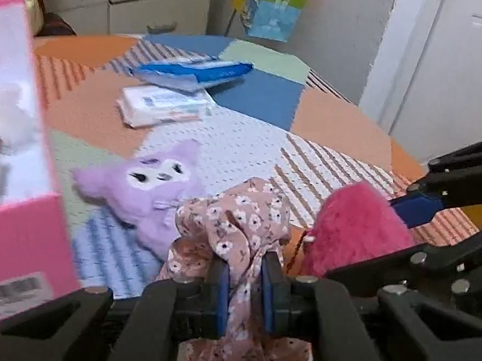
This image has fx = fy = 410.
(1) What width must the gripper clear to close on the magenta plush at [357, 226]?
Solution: about 0.047 metres
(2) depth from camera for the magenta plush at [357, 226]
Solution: about 0.187 metres
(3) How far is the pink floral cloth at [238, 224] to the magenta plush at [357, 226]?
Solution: about 0.069 metres
